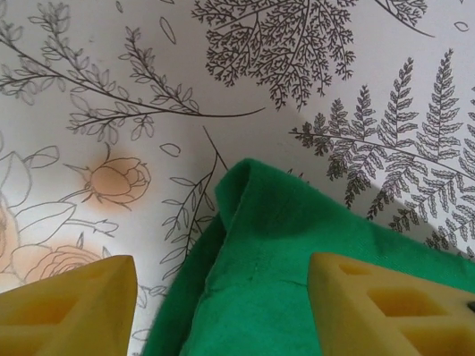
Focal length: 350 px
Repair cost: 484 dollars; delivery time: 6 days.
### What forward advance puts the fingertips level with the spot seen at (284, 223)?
About 24mm.

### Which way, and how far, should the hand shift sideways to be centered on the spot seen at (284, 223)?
About 21mm right.

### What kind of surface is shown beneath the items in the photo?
It is a pale surface printed with line drawings of flowers, leaves and ferns.

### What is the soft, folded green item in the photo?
A piece of green fabric

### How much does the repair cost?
The repair costs 484 dollars.

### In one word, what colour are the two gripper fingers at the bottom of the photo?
Yellow

